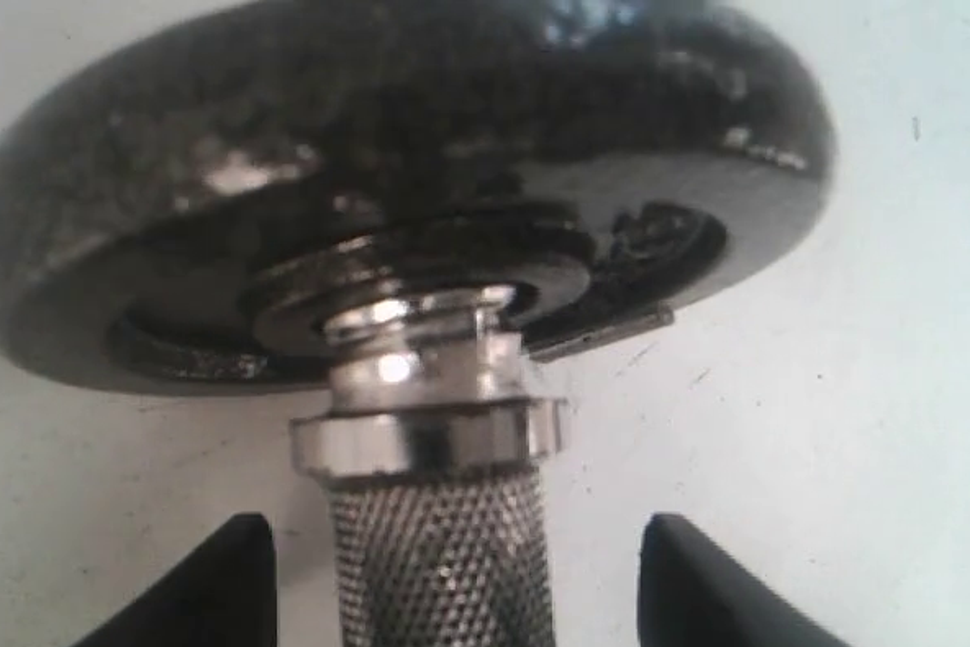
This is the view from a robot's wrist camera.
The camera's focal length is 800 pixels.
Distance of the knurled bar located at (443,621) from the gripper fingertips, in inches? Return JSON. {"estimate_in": 1.5}
